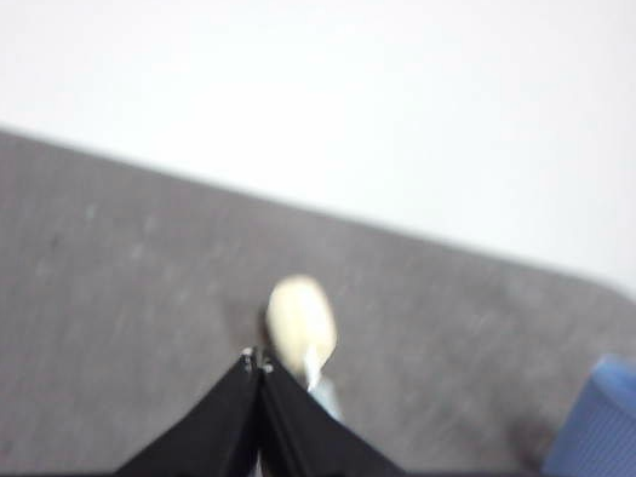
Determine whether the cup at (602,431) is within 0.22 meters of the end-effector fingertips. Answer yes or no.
No
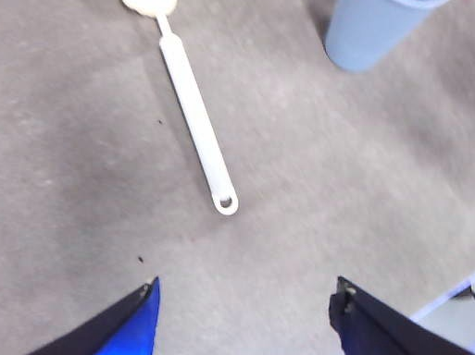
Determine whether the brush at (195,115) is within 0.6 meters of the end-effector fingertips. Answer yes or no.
Yes
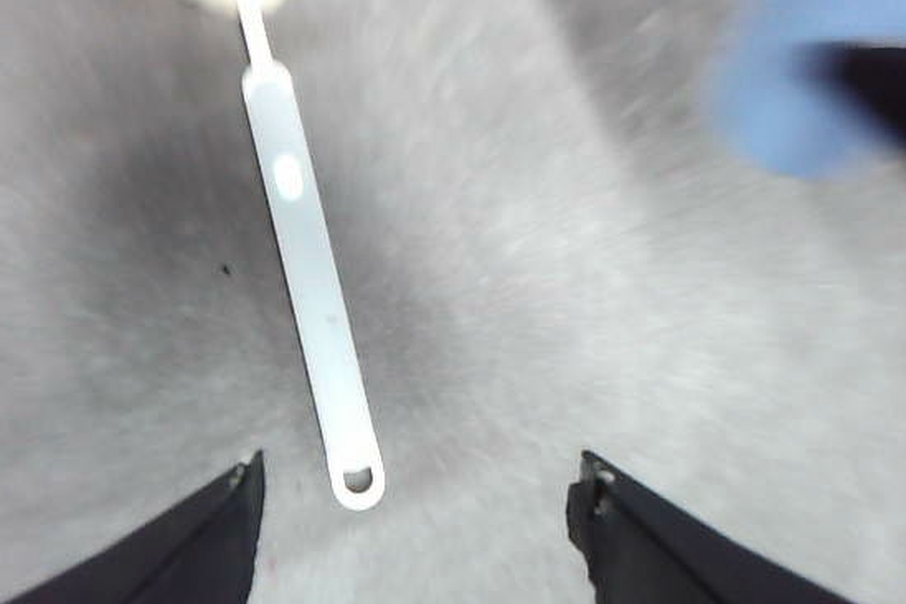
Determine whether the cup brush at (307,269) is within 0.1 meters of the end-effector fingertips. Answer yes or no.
No
